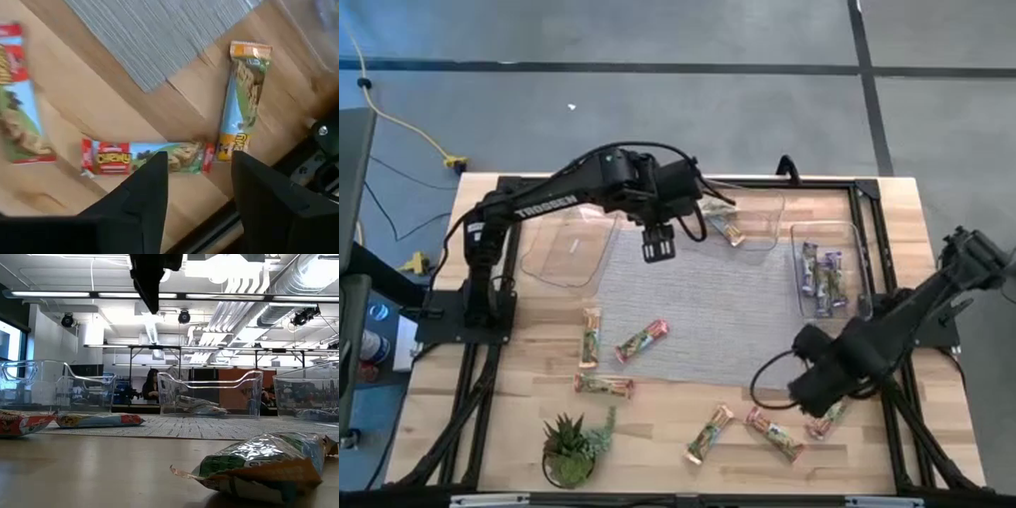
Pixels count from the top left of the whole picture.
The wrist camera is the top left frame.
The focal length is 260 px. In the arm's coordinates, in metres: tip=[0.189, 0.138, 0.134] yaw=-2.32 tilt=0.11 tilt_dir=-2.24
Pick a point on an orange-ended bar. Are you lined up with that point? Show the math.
Orange-ended bar: at (243, 101)
Where the gripper would land: (170, 82)
Offset right in the image: about 0.076 m
Offset up in the image: about -0.021 m
Image right, in the arm's axes = (cos(yaw), sin(yaw)) = (cos(-2.32), sin(-2.32)) = (-0.681, -0.732)
Image up, in the arm's axes = (-sin(yaw), cos(yaw)) = (0.732, -0.681)
Move = offset right * image right + offset up * image up = 0.076 * (-0.681, -0.732) + (-0.021) * (0.732, -0.681) = (-0.067, -0.041) m
New position = tip + move = (0.189, 0.138) + (-0.067, -0.041) = (0.122, 0.097) m
Distance to move = sqrt((-0.067)^2 + (-0.041)^2) = 0.079 m
Lined up (within 0.02 m)? 0.079 >= 0.02, so no
